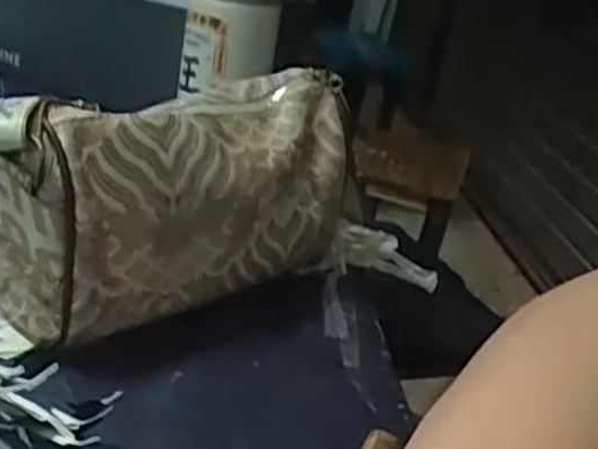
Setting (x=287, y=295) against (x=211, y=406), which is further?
(x=287, y=295)

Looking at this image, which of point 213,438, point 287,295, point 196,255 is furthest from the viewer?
point 287,295

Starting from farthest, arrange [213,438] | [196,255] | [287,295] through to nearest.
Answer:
[287,295]
[196,255]
[213,438]

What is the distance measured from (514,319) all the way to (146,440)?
0.20 meters

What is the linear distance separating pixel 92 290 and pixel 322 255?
18.7 cm

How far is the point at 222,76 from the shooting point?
70.4 cm

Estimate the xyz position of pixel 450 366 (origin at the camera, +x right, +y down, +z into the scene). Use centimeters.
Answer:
(21.0, 19.7, 111.4)

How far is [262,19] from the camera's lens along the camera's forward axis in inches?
25.37

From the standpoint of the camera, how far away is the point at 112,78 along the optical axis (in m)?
0.82

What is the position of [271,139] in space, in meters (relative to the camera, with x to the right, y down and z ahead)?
(-0.017, -0.054, 0.505)

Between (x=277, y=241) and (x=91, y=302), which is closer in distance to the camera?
(x=91, y=302)

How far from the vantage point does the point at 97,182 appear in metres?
0.42

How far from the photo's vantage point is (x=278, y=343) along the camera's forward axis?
0.51 metres

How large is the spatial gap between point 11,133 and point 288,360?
21.7 cm

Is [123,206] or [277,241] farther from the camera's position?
[277,241]

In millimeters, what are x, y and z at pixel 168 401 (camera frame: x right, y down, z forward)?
(-73, 99, 439)

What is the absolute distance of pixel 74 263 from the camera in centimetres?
41.7

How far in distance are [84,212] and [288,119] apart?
0.17 meters

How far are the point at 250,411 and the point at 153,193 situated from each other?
0.14 m

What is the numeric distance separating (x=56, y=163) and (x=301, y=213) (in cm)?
18.6

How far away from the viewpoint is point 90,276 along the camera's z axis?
0.42 meters

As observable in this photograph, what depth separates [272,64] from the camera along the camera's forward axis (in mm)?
659

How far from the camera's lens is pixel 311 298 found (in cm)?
55.1
